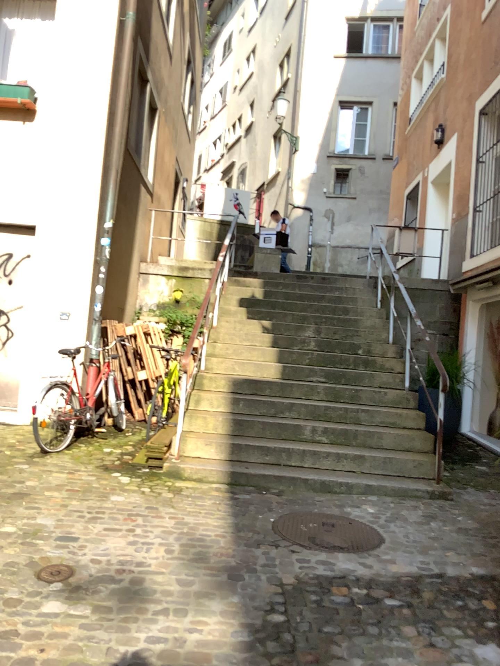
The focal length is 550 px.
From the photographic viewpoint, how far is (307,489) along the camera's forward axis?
4473 millimetres

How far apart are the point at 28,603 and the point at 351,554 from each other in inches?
69.6

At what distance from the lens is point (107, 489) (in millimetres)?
4027

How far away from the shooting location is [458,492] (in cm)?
473

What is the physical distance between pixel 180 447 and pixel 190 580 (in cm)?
208

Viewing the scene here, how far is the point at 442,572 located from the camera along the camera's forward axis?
3.04m

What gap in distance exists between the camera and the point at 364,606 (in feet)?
8.61

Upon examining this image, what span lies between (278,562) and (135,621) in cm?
96

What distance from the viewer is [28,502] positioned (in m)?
3.65

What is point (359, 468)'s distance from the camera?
4.80 meters

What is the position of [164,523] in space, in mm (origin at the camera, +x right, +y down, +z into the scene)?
(-549, 1212, 3490)

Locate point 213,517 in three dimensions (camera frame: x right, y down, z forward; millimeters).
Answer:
(-249, 1240, 3670)

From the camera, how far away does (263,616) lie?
2477 mm

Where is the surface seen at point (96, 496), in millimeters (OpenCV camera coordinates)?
(-1078, 1156, 3852)

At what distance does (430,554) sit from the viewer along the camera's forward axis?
3289mm
